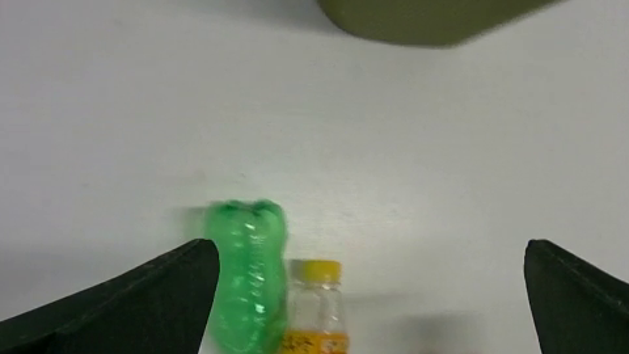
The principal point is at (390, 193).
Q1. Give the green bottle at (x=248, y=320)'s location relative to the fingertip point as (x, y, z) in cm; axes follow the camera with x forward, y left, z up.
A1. (23.7, 10.1, -8.0)

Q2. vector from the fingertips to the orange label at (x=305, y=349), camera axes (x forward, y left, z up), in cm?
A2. (25.3, 6.0, -10.7)

